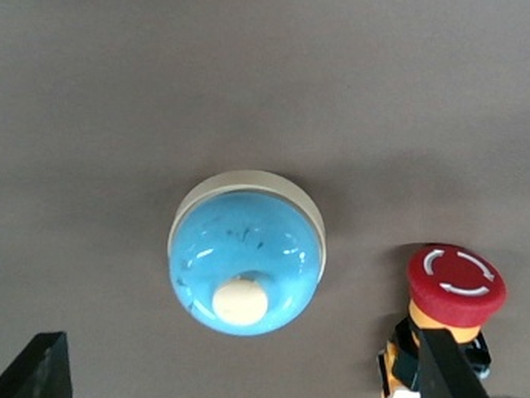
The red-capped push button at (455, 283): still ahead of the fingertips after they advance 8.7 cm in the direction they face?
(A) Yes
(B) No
(B)
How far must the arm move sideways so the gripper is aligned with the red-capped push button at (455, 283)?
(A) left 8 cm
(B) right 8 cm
(B)
